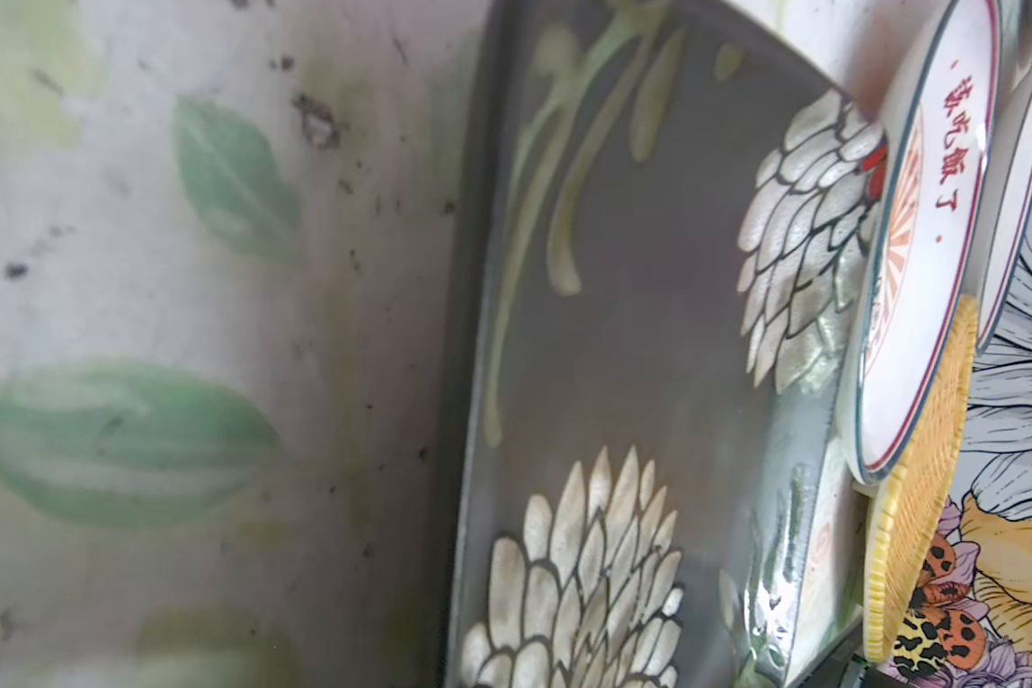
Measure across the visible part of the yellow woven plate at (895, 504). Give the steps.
True span ≈ 21.3 cm
Edges: (864, 631), (977, 304)
Span in pixels = sqrt((977 - 864)^2 + (631 - 304)^2) = 346 px
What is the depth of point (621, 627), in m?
0.134
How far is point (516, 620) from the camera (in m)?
0.104
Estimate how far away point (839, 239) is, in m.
0.172
